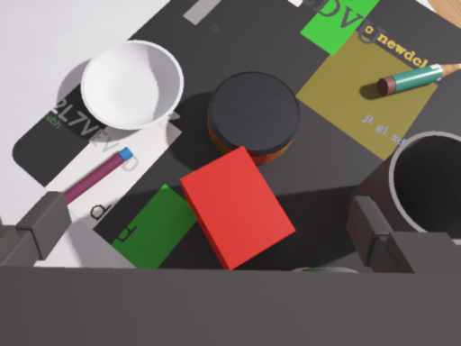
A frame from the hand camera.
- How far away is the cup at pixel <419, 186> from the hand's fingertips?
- Approximately 23 cm.
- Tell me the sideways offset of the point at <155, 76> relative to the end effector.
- Left: 7 cm.
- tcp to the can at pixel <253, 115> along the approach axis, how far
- Approximately 18 cm.
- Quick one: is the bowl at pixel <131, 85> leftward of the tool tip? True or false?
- True.
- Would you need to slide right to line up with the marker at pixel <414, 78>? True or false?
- True.
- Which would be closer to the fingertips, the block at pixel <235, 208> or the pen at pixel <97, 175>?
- The block.
